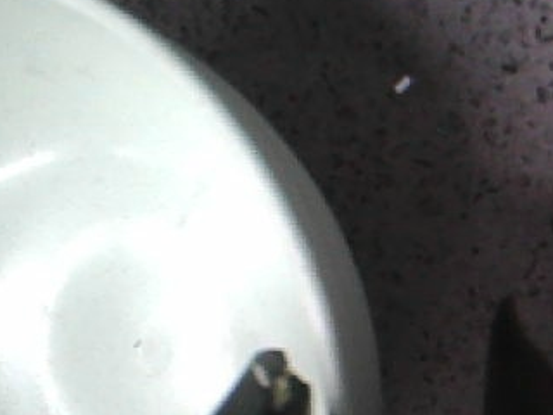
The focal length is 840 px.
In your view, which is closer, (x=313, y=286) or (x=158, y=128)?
(x=313, y=286)

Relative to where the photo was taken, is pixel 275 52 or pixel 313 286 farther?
pixel 275 52

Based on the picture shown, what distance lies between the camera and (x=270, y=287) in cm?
15.1

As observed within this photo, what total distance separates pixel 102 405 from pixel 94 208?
4.0cm

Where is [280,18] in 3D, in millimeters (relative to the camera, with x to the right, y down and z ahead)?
(1, -36, 161)

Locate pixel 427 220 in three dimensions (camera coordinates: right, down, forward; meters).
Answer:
(0.027, 0.002, 0.150)

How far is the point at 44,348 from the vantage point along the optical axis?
7.22 inches

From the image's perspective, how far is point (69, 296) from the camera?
18.1 cm

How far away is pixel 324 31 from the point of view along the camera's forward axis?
157 mm

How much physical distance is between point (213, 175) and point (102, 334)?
0.147 feet

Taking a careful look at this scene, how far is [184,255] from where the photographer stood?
166 millimetres

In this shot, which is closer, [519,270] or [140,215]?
[519,270]

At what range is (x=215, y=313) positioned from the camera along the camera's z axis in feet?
0.537

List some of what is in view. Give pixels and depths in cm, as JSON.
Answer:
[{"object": "green bowl", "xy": [38, 267], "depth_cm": 18.1}]

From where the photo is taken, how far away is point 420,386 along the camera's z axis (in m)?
0.152

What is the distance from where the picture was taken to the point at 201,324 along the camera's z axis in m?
0.166

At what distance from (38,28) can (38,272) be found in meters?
0.063
